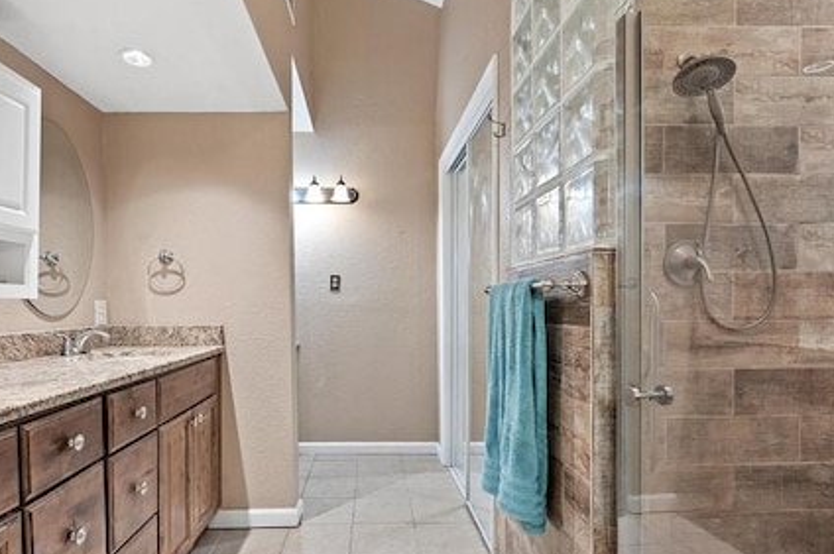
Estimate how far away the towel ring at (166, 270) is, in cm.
278.1
